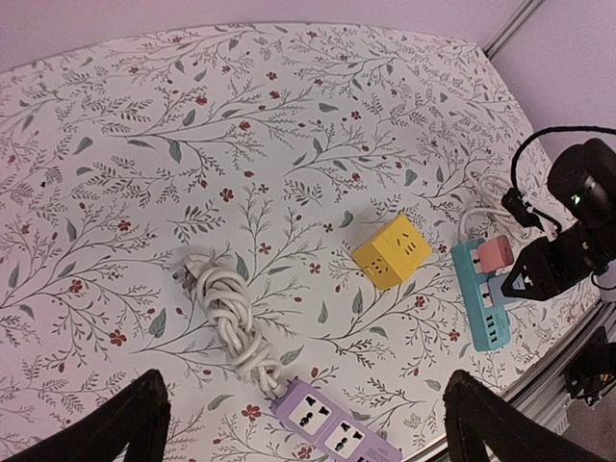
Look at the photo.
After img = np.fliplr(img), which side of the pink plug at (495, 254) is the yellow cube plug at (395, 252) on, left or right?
right

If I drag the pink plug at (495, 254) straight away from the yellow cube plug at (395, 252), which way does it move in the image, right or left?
right

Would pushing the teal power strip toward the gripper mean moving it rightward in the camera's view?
no

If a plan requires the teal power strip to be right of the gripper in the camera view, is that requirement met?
yes

